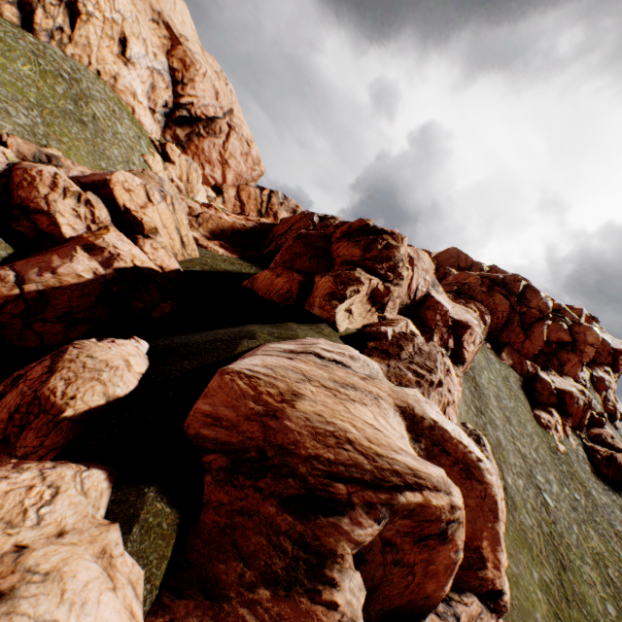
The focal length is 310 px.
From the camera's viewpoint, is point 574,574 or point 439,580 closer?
point 439,580

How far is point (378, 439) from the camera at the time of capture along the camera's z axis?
228 inches

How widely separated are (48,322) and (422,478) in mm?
18676

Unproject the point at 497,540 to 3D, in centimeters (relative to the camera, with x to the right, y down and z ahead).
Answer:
(428, 529, 716)

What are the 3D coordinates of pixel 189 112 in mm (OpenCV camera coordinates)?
(-22306, -36347, 56875)

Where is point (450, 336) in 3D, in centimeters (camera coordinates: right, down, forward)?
(1298, 240, 2894)

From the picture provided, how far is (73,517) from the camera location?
14.1 ft

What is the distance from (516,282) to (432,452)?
53.4 m

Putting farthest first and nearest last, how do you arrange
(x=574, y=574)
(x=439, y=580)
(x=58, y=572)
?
(x=574, y=574) → (x=439, y=580) → (x=58, y=572)

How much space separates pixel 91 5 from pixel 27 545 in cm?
5569

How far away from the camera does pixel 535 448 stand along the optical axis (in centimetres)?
3766

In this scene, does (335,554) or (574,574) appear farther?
(574,574)

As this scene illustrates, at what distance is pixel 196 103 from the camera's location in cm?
5662

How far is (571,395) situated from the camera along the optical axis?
46562mm

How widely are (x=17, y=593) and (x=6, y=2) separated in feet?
171

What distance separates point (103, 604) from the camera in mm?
3453

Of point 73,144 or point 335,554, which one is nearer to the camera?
point 335,554

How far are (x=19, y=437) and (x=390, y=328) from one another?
13.4m

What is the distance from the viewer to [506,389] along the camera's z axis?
4228 centimetres

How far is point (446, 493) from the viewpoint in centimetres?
516

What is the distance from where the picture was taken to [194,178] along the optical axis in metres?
54.4

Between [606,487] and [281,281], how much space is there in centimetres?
5314

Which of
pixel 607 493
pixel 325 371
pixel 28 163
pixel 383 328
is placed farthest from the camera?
pixel 607 493
